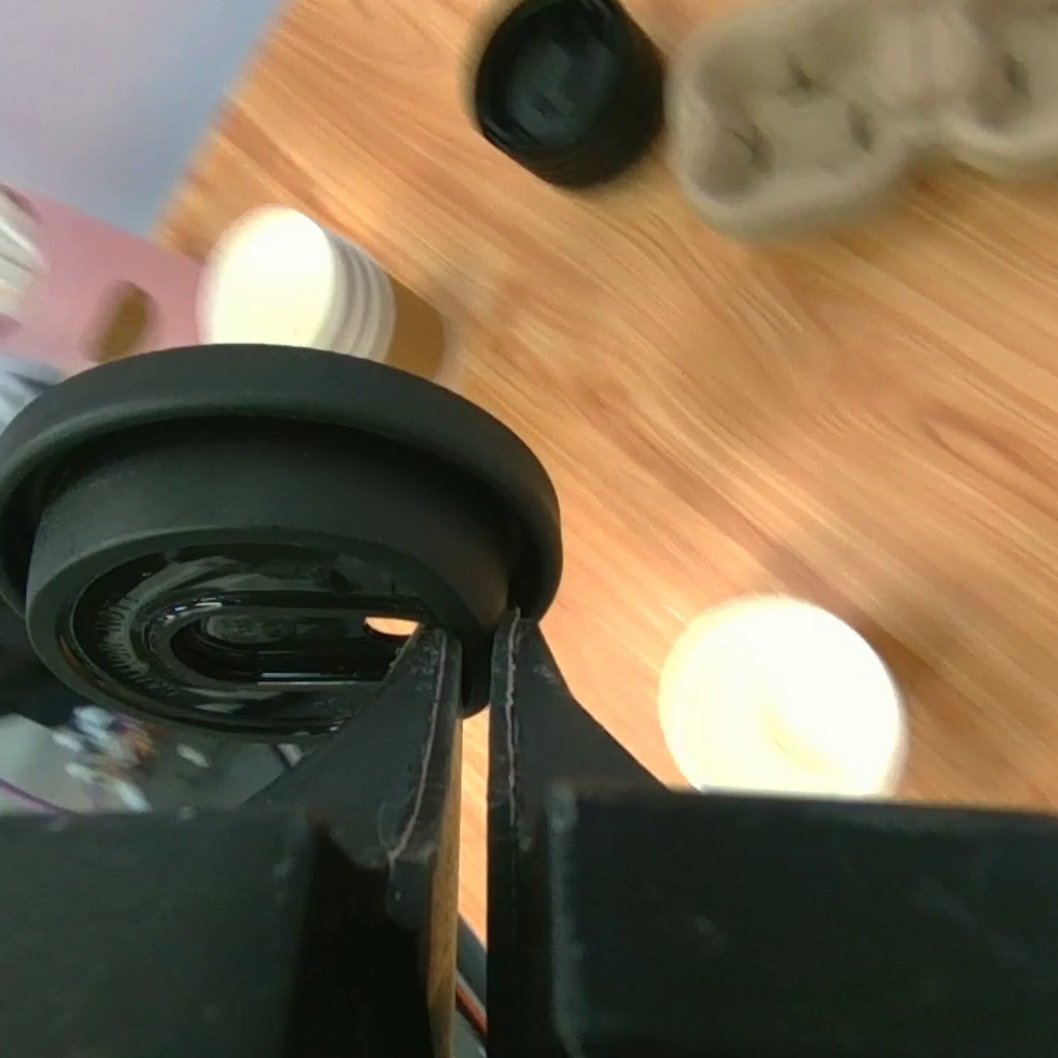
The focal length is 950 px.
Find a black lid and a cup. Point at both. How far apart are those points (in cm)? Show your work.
Black lid: at (566, 83), depth: about 47.8 cm
Cup: at (782, 703), depth: about 41.0 cm
Difference in the image plane: about 31.3 cm
Depth difference = 47.8 - 41.0 = 6.8 cm
Total distance = sqrt(difference in the image plane^2 + depth difference^2) = sqrt(31.3^2 + 6.8^2) = 32.0 cm
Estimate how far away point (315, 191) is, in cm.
65.8
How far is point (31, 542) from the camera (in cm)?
14.0
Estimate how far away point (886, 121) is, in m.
0.39
